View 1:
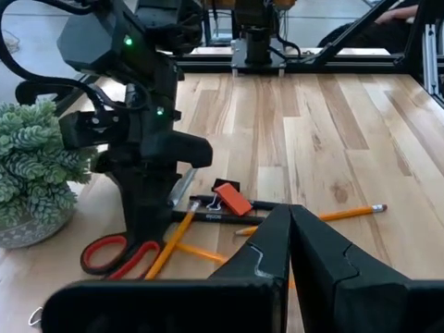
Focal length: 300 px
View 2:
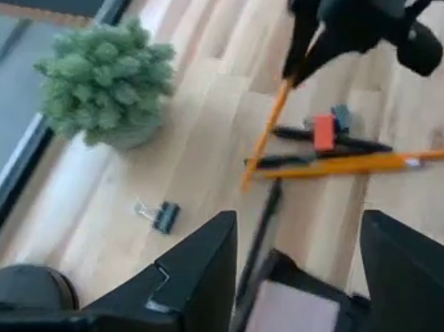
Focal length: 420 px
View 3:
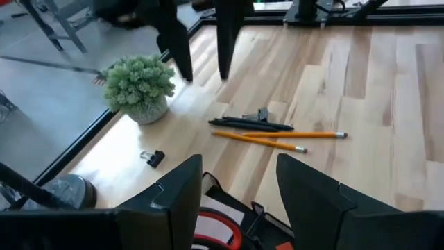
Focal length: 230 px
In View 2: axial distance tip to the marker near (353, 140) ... 35.1 cm
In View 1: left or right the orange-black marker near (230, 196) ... Left
